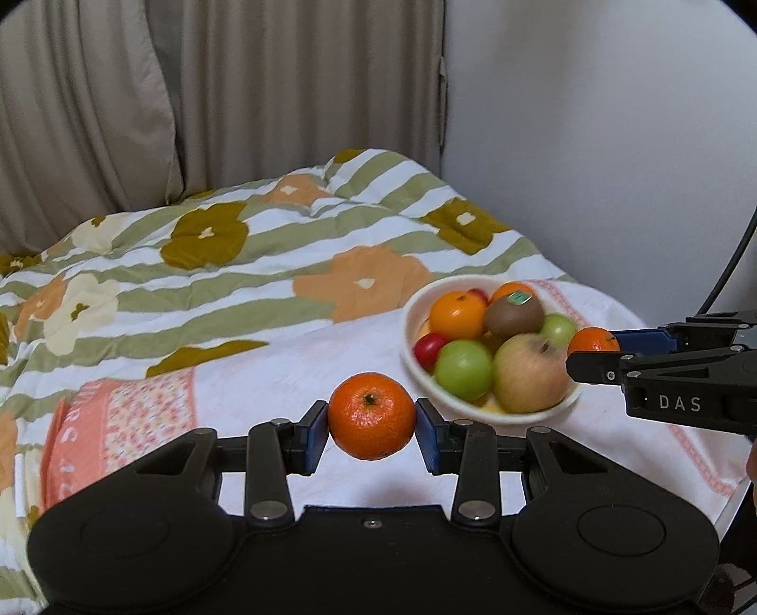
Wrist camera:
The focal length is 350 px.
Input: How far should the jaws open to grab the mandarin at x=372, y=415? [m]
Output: About 0.036 meters across.
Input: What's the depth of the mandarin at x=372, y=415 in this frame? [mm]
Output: Approximately 134 millimeters.
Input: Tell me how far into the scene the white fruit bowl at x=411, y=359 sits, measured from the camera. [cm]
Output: 31.3 centimeters.
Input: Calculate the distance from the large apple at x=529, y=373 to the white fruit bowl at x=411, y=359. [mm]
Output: Around 104 millimeters, point to point.
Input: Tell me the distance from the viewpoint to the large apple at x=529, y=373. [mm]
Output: The camera is 264 millimeters from the large apple at x=529, y=373.
